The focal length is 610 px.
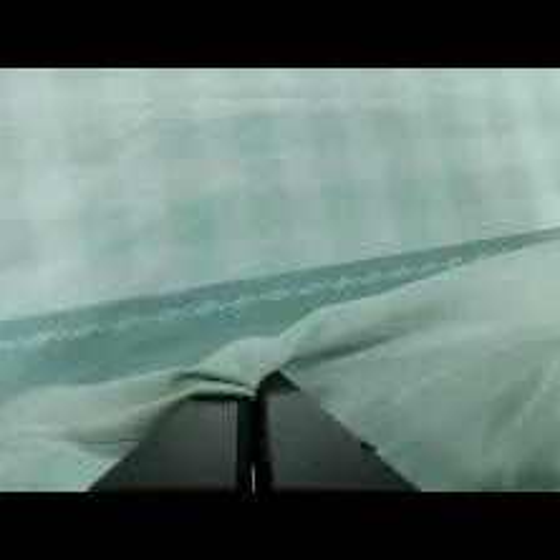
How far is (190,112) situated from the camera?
0.55 metres

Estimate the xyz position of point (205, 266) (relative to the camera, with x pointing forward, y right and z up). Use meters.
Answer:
(0.527, -0.065, 0.012)

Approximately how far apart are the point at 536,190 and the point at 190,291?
434 mm

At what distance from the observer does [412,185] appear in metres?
0.64

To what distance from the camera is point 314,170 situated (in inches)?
23.35

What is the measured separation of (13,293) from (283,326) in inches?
8.94

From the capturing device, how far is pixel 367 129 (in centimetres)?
63.0

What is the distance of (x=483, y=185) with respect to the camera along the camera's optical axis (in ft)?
2.23

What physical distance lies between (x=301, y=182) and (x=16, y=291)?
275mm

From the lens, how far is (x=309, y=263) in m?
0.57

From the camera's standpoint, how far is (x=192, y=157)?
54.4cm

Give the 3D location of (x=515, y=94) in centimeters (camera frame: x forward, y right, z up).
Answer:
(72.9, 27.8, 21.9)

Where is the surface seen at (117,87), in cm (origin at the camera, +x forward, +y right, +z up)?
(53.0, -14.3, 16.9)

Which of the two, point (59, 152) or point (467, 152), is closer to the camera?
point (59, 152)

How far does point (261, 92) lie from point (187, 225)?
0.16 metres

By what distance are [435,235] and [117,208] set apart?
12.83 inches

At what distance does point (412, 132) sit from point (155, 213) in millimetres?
300

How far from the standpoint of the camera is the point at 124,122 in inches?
20.68

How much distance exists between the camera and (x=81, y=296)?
1.569ft

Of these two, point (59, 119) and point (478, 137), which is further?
point (478, 137)
